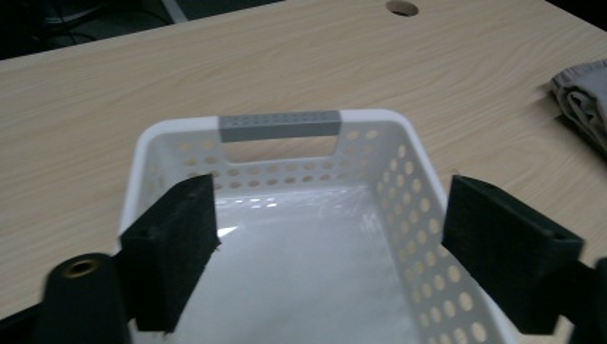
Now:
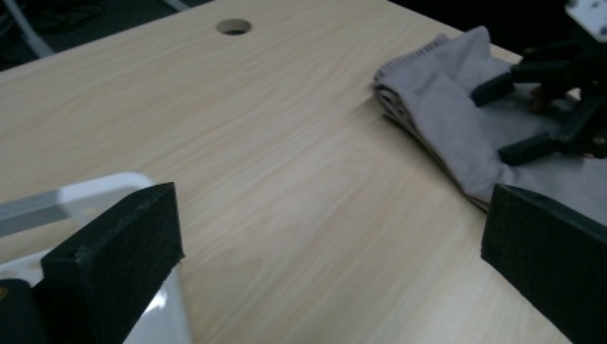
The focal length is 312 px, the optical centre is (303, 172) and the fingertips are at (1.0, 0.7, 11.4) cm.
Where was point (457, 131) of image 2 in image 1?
out of view
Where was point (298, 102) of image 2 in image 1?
[469, 88]
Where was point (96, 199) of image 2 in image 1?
[363, 125]
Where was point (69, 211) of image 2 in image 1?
[341, 129]
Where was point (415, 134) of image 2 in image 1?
[601, 139]
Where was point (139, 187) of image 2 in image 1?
[399, 122]
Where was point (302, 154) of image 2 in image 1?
[476, 134]
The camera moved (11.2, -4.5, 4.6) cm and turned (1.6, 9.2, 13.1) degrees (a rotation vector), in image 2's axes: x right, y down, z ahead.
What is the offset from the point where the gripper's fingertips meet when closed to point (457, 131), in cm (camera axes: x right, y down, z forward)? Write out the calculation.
In image 1: out of view, so can't triangulate
Depth by eye ≈ 31.1 cm
Right of the camera = (x - centre x) · depth / focal length = (457 - 303) · 31.1 / 312 = 15.4 cm
Down from the camera = (y - centre y) · depth / focal length = (131 - 172) · 31.1 / 312 = -4.1 cm
From the fingertips = (right, down, depth) - fingertips = (15.4, -4.1, 31.1) - (1.0, 0.7, 11.4) = (14.4, -4.8, 19.7) cm
Would the fingertips close on that exact spot? no
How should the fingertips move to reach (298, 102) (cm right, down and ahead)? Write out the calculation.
In image 1: (469, 88)
Lens distortion: small
Corrected for the turn = (469, 88) rotated by (-1.6, -9.2, -13.1) degrees = (389, 75)
Disparity in x = 389 - 298 = 91 px
Pixels from centre = 389 - 303 = 86 px
Depth = (focal length · move right - pixels from centre · move ahead) / disparity = (312 · 11.2 - 86 · 4.6) / 91 = (3494.4 - 395.6) / 91 = 3098.8 / 91 = 34.1 cm
Right of the camera = (x - centre x) · depth / focal length = (298 - 303) · 34.1 / 312 = -0.5 cm
Down from the camera = (y - centre y) · depth / focal length = (102 - 172) · 34.1 / 312 = -7.7 cm
From the fingertips = (right, down, depth) - fingertips = (-0.5, -7.7, 34.1) - (1.0, 0.7, 11.4) = (-1.5, -8.4, 22.7) cm
Would the fingertips close on that exact spot? no
